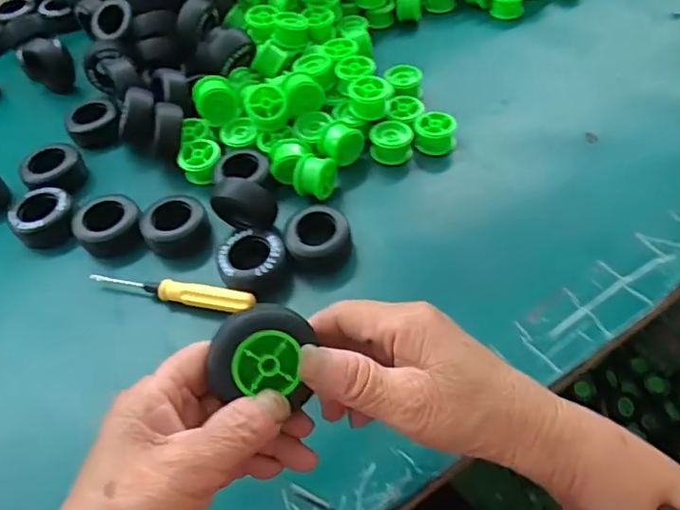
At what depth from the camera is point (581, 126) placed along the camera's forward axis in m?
0.476

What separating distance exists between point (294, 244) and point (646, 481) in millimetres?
260

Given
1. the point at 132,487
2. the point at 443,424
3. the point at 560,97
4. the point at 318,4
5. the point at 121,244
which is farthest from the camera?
the point at 318,4

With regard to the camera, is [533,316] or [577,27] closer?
[533,316]

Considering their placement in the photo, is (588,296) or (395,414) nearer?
(395,414)

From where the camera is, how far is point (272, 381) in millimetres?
243

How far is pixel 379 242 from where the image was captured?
434 millimetres

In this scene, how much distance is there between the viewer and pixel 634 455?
8.91 inches

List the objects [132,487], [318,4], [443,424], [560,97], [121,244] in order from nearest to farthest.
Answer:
[132,487]
[443,424]
[121,244]
[560,97]
[318,4]

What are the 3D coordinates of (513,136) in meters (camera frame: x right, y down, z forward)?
(0.151, -0.103, 0.476)

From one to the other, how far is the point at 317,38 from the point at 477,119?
0.593 feet

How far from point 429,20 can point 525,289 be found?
1.180ft

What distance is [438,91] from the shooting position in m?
0.520

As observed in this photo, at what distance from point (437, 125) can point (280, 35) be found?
182 mm

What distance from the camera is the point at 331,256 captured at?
401 mm

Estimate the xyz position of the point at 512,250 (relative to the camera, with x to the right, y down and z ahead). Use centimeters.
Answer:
(12.8, -0.3, 40.5)

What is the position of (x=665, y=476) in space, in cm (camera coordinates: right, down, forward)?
(13.6, 9.2, 22.4)

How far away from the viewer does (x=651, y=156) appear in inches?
17.54

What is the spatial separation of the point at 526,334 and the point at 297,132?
25.0 centimetres

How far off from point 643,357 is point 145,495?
1.039m

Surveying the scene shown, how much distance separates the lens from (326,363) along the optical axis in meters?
0.233

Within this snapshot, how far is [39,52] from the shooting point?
0.552 m

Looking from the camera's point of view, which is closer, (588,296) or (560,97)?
(588,296)
